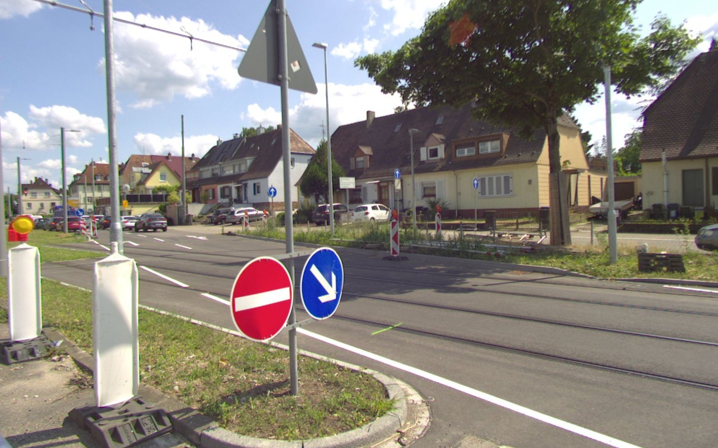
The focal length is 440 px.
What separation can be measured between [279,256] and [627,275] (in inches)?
383

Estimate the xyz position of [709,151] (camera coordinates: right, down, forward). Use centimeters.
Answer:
(1690, -344, 2233)

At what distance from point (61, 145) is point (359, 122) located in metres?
26.4

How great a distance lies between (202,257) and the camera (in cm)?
1541

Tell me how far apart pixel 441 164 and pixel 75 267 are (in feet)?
81.7

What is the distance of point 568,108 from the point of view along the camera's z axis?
17722 millimetres

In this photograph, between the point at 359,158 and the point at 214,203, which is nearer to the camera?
the point at 359,158

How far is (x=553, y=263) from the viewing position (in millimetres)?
10144

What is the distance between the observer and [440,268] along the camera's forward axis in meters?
10.9

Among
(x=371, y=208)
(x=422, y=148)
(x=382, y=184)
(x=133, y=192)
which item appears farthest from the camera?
(x=133, y=192)

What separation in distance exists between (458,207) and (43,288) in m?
27.1

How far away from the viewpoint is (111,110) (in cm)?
572

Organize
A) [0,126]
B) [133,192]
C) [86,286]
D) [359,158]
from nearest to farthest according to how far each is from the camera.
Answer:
[86,286]
[0,126]
[359,158]
[133,192]

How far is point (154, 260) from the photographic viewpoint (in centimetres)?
1483

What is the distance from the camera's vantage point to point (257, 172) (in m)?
49.8

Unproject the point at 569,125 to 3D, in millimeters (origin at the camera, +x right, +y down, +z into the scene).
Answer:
(14659, -6700, 31621)

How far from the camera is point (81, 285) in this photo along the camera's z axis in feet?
29.6

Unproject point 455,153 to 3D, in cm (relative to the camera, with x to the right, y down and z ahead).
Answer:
(694, -495, 3233)

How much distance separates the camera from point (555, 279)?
355 inches

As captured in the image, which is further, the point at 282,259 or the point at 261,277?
the point at 282,259

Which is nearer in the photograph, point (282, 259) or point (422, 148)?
point (282, 259)

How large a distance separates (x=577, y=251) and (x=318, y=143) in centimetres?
2883

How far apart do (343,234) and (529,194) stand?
1449 centimetres
